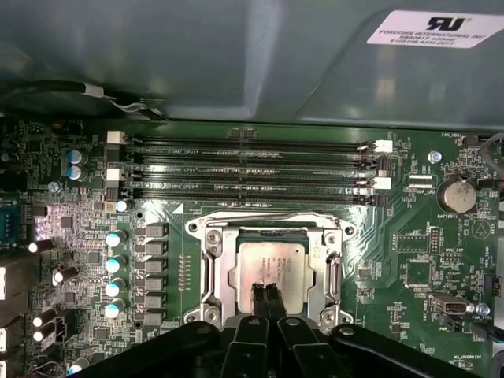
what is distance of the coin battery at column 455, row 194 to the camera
18.9 cm
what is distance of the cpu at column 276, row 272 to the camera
18.4 cm
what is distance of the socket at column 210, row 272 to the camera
18.6 cm
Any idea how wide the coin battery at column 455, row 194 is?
2.3 cm
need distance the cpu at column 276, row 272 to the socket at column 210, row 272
3.9 cm
